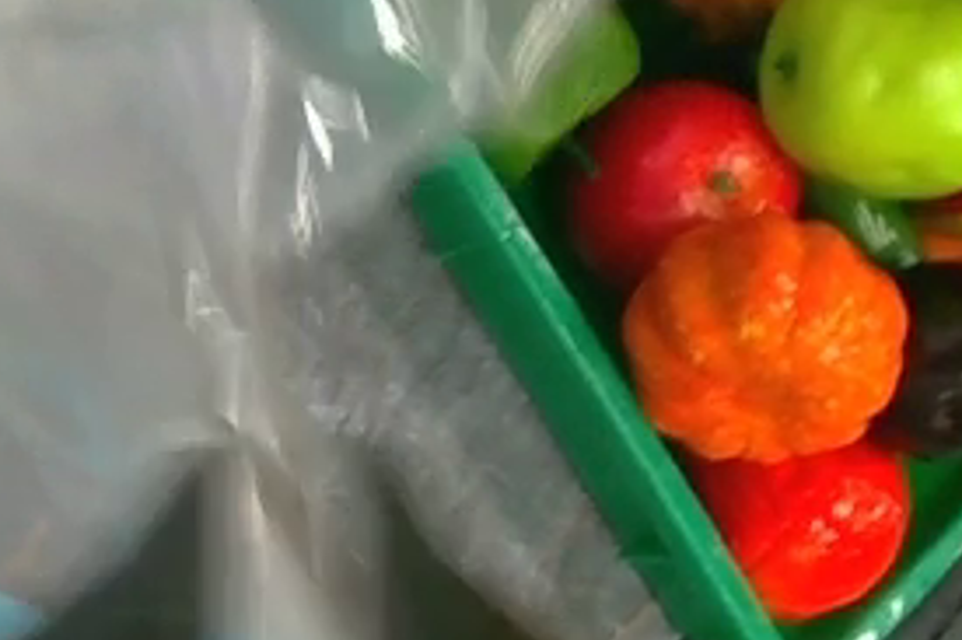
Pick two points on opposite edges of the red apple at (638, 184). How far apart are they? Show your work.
Actual size ≈ 6.8 cm
Opposite edges: (569, 216), (764, 129)
Size in pixels = √((764 − 569)² + (216 − 129)²) = 214 px
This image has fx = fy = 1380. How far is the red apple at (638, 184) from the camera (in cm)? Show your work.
Distance = focal length × actual size / size in pixels = 1380 × 6.8 / 214 = 43.9 cm
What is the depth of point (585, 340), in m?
0.426
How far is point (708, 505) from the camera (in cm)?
45.1
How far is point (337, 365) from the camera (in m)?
0.463
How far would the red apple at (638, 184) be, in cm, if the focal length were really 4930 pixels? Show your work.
Distance = focal length × actual size / size in pixels = 4930 × 6.8 / 214 = 156.7 cm
